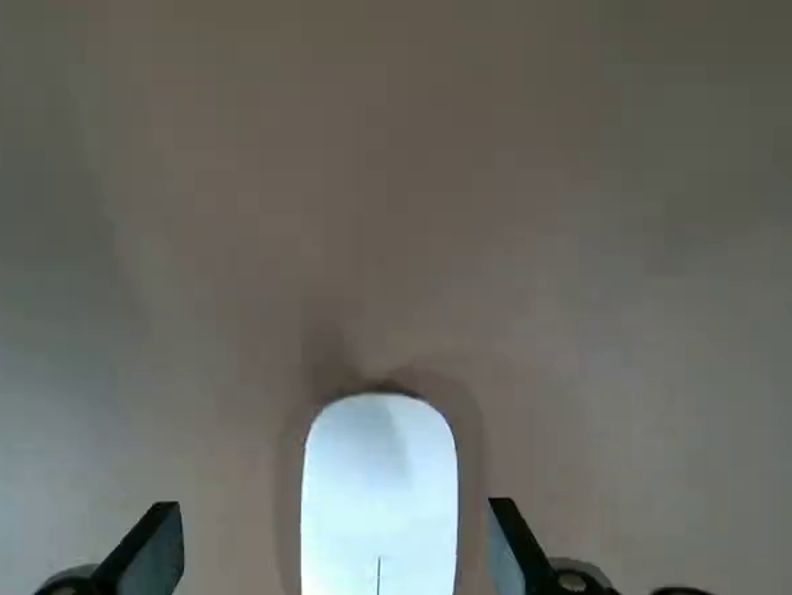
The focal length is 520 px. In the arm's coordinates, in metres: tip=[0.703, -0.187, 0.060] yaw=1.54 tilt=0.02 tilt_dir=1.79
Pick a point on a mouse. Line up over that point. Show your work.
Mouse: pixel (379, 499)
Spot straight below the gripper: (341, 462)
Offset right in the image ~ 0.013 m
Offset up in the image ~ -0.014 m
Image right, in the arm's axes = (cos(yaw), sin(yaw)) = (cos(1.54), sin(1.54)) = (0.031, 1.000)
Image up, in the arm's axes = (-sin(yaw), cos(yaw)) = (-1.000, 0.031)
Move = offset right * image right + offset up * image up = 0.013 * (0.031, 1.000) + (-0.014) * (-1.000, 0.031) = (0.014, 0.013) m
Target = tip + move = (0.703, -0.187) + (0.014, 0.013) = (0.717, -0.174) m
Length of the move = sqrt(0.014**2 + 0.013**2) = 0.019 m
Lined up to begin with (within 0.02 m)? 0.019 < 0.02, so yes
